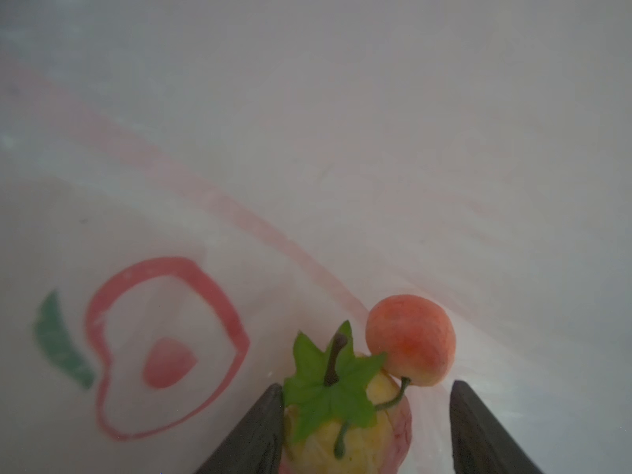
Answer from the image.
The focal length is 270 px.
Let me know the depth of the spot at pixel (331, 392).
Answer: approximately 8.1 cm
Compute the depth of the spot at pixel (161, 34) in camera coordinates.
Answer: approximately 11.0 cm
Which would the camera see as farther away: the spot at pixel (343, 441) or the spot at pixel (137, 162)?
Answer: the spot at pixel (137, 162)
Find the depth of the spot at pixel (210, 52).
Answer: approximately 12.2 cm
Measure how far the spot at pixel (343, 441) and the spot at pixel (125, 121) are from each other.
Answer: approximately 11.8 cm
